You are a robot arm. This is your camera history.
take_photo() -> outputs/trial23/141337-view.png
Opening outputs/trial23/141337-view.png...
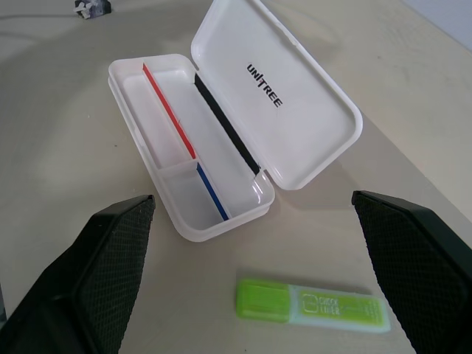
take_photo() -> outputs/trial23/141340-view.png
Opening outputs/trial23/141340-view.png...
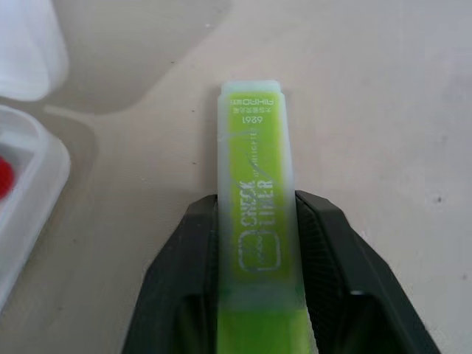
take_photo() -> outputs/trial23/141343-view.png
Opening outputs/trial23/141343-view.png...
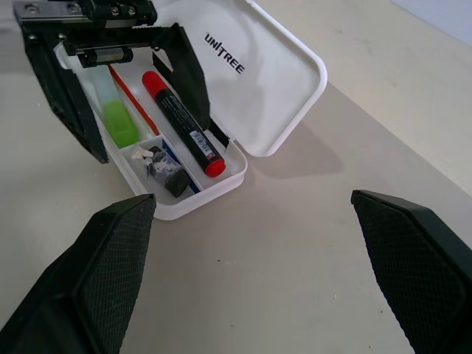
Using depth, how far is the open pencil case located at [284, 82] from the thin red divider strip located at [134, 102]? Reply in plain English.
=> approx 12.9 cm
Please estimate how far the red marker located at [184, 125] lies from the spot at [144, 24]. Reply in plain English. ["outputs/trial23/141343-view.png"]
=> roughly 7.8 cm
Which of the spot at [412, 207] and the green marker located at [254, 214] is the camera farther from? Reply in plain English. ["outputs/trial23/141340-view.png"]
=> I think the spot at [412, 207].
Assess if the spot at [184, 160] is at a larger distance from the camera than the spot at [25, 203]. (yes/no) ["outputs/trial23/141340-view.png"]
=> yes
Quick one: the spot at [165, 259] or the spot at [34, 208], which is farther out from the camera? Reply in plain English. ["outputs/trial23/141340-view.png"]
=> The spot at [34, 208] is deeper.
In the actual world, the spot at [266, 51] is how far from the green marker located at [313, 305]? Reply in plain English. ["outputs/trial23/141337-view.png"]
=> About 21.3 cm, straight-line.
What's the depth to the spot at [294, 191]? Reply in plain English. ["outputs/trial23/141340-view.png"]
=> 9.0 cm or so.
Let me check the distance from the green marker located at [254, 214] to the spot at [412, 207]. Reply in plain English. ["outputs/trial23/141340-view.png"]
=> Looks like 6.4 cm.
